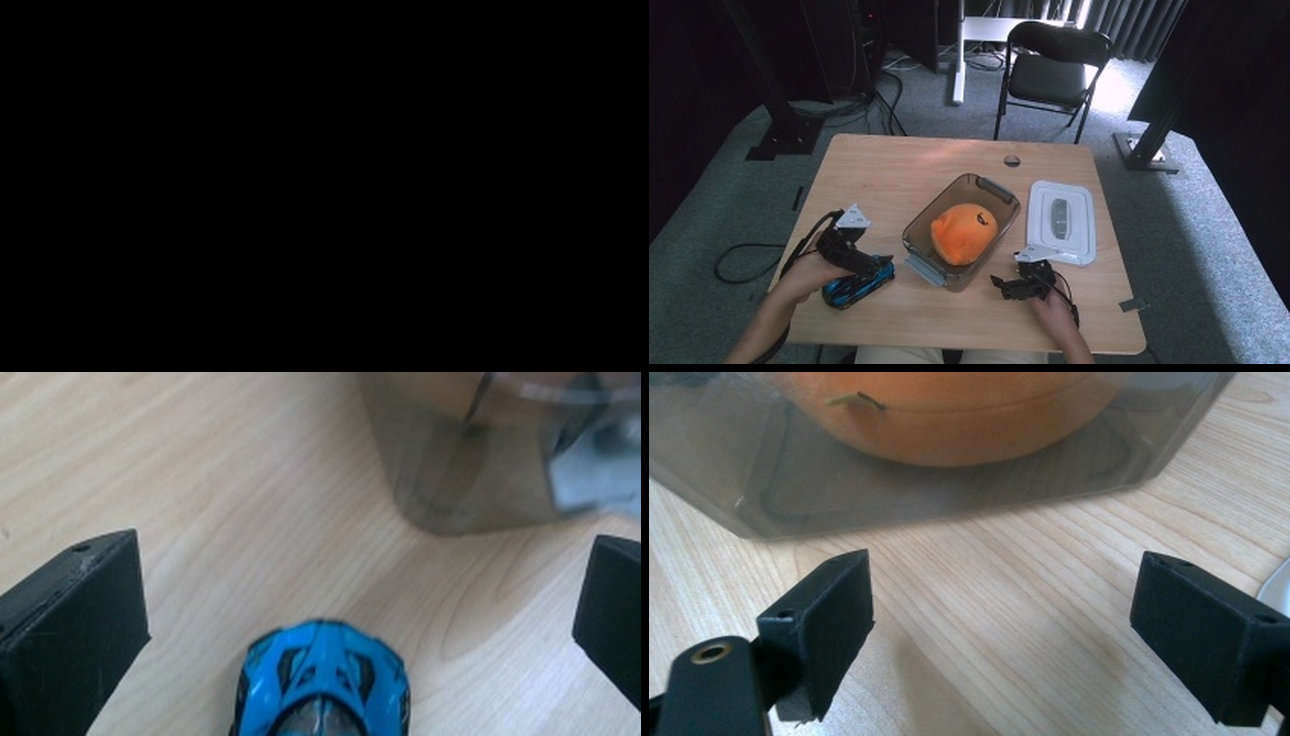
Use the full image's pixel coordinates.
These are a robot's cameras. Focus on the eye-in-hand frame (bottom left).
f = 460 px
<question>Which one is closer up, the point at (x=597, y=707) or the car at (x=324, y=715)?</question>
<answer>It looks like the car at (x=324, y=715) is nearer.</answer>
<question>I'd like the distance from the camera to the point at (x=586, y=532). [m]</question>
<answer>Roughly 0.228 m.</answer>
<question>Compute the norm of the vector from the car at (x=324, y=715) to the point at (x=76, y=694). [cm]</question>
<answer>It's about 11.6 cm.</answer>
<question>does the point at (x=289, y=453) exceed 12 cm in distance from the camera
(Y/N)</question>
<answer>Y</answer>
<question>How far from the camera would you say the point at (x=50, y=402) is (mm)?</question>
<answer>Its depth is about 248 mm.</answer>
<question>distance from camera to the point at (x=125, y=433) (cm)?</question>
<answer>Around 24.1 cm.</answer>
